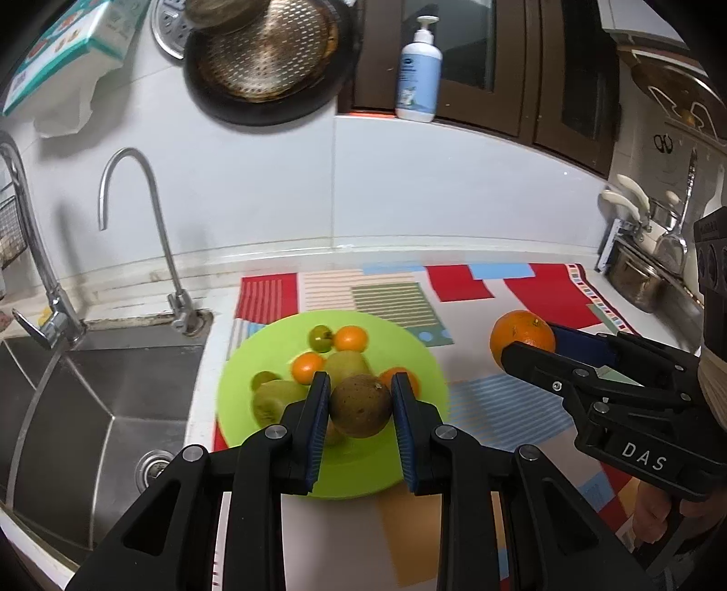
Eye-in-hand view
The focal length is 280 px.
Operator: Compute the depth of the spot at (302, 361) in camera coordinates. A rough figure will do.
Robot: The spot at (302, 361) sits about 0.26 m away.
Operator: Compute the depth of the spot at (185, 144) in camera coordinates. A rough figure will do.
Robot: The spot at (185, 144) sits about 0.28 m away.
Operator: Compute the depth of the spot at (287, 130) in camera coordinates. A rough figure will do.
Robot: The spot at (287, 130) sits about 0.31 m away.
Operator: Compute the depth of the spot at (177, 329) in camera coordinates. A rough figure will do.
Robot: The spot at (177, 329) sits about 0.31 m away.
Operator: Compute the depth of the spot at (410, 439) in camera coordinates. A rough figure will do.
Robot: The spot at (410, 439) sits about 0.08 m away.
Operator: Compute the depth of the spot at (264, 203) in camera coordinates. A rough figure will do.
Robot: The spot at (264, 203) sits about 0.37 m away.
